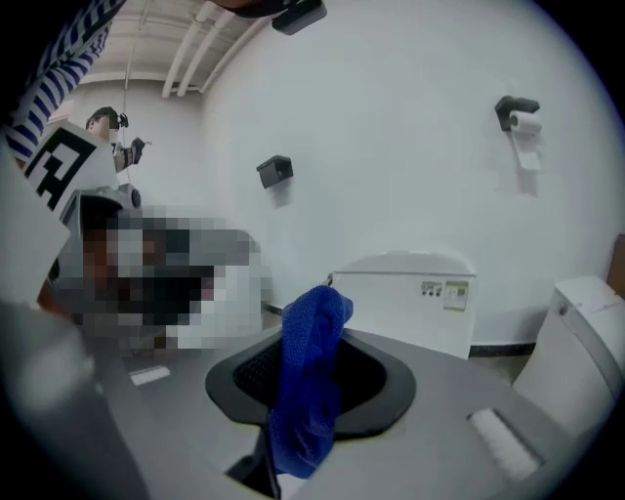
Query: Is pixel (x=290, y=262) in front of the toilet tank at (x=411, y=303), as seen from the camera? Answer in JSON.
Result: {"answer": false}
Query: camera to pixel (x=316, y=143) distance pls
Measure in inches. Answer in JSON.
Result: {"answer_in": 24.2}
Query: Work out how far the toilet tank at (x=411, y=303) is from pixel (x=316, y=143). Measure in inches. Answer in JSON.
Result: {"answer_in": 29.7}
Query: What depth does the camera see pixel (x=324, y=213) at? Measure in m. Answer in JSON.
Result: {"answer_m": 0.712}
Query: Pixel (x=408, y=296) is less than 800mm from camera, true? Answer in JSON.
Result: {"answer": true}
